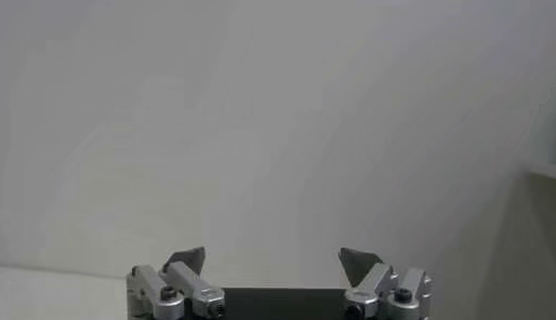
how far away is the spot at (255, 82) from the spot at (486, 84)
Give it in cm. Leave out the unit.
36.5
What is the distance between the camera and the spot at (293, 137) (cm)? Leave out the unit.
58.1
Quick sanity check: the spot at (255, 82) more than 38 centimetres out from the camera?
Yes.
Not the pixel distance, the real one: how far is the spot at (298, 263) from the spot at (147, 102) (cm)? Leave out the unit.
37.0
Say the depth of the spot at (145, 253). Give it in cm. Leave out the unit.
59.7
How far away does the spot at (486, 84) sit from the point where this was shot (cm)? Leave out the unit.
58.2
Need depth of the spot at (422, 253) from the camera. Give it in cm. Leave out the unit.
62.0
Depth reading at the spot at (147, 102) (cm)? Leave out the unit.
56.3
